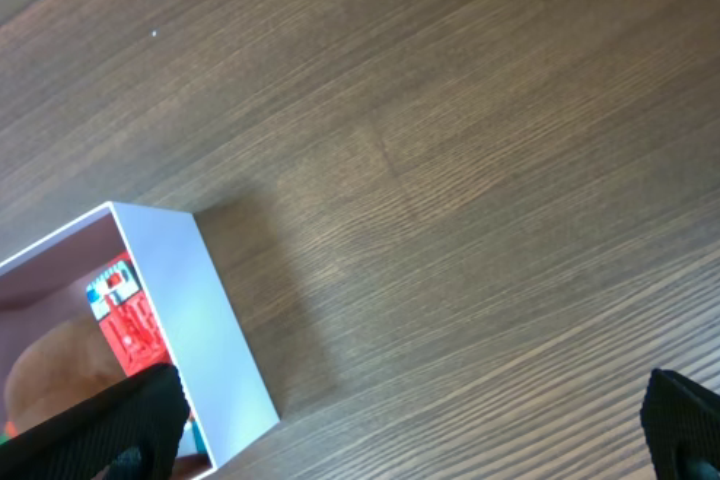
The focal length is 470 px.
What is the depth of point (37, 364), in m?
0.33
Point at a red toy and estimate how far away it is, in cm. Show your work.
Location: (123, 312)
Opposite edges: (101, 327), (149, 306)
Size in the image = sqrt((149 - 101)^2 + (327 - 306)^2) = 52 px
Actual size: about 3.9 cm
Depth = focal length * actual size / size in the image = 470 * 3.9 / 52 = 35.2 cm
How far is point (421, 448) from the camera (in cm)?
35.7
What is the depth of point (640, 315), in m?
0.34
